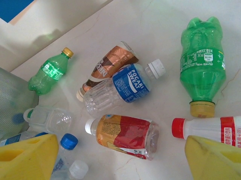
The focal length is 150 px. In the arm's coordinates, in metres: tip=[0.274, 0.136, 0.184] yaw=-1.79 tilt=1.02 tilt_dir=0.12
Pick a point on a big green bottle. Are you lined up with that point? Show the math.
Big green bottle: at (203, 67)
Spot straight below the gripper: (173, 155)
Gap right in the image ~ 0.067 m
Gap up in the image ~ 0.106 m
Image right, in the arm's axes = (cos(yaw), sin(yaw)) = (cos(-1.79), sin(-1.79)) = (-0.217, -0.976)
Image up, in the arm's axes = (-sin(yaw), cos(yaw)) = (0.976, -0.217)
Move = gap right * image right + gap up * image up = 0.067 * (-0.217, -0.976) + 0.106 * (0.976, -0.217) = (0.089, -0.088) m
Target = tip + move = (0.274, 0.136) + (0.089, -0.088) = (0.363, 0.048) m
Distance to move = sqrt(0.089**2 + (-0.088)**2) = 0.125 m
Lined up (within 0.02 m)? 0.125 >= 0.02, so no
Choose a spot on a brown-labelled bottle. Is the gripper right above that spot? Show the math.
Brown-labelled bottle: at (109, 67)
Spot straight below the gripper: (173, 155)
Gap right in the image ~ -0.090 m
Gap up in the image ~ 0.159 m
Image right, in the arm's axes = (cos(yaw), sin(yaw)) = (cos(-1.79), sin(-1.79)) = (-0.217, -0.976)
Image up, in the arm's axes = (-sin(yaw), cos(yaw)) = (0.976, -0.217)
Move = gap right * image right + gap up * image up = -0.090 * (-0.217, -0.976) + 0.159 * (0.976, -0.217) = (0.175, 0.053) m
Target = tip + move = (0.274, 0.136) + (0.175, 0.053) = (0.449, 0.189) m
Distance to move = sqrt(0.175**2 + 0.053**2) = 0.183 m
Lined up (within 0.02 m)? 0.183 >= 0.02, so no
